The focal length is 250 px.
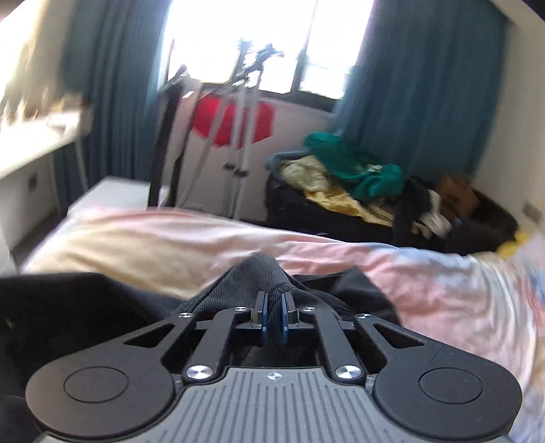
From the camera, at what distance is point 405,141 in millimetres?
1526

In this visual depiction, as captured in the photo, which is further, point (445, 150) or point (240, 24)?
point (445, 150)

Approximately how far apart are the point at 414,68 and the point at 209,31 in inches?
54.46

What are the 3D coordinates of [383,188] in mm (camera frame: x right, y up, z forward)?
(566, 258, 1241)

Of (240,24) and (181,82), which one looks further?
(240,24)

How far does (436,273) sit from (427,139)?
57.66 inches

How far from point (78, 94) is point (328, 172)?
64.92 inches

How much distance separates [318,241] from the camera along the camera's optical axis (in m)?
0.489

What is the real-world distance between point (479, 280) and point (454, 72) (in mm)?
1664

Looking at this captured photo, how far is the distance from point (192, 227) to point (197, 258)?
6.8cm

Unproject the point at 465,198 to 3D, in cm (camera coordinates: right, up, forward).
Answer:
(133.2, 27.6, 141.0)

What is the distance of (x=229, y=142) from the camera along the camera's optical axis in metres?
1.119

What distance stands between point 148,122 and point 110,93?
1.210ft

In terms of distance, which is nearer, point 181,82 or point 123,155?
point 181,82

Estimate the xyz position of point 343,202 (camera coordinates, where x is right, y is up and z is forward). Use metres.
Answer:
(0.343, 0.177, 1.248)

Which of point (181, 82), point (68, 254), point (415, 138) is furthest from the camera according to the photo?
point (415, 138)

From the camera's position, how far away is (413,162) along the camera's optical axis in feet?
5.163

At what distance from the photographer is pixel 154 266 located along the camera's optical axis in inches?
12.91

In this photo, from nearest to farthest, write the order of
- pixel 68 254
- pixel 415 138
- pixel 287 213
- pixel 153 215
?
pixel 68 254, pixel 153 215, pixel 287 213, pixel 415 138

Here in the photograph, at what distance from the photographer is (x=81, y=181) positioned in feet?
4.502

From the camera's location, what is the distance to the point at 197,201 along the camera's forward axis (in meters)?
1.503

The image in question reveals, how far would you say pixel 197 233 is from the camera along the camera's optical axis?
1.315 ft

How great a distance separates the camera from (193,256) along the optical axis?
36.7 cm
